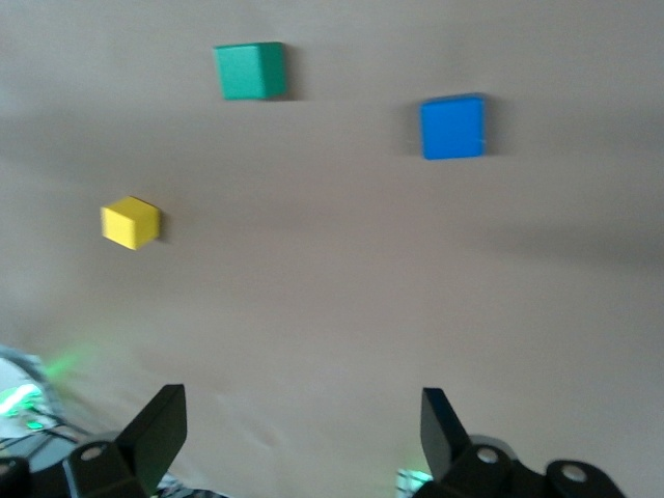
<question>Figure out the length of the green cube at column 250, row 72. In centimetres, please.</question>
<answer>7</answer>
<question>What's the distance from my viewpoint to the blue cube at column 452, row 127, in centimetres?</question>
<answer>35</answer>
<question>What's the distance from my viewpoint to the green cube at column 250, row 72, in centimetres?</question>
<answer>38</answer>
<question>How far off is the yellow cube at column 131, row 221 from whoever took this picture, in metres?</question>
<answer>0.53</answer>
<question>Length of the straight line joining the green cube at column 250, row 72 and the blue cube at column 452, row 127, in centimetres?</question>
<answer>20</answer>
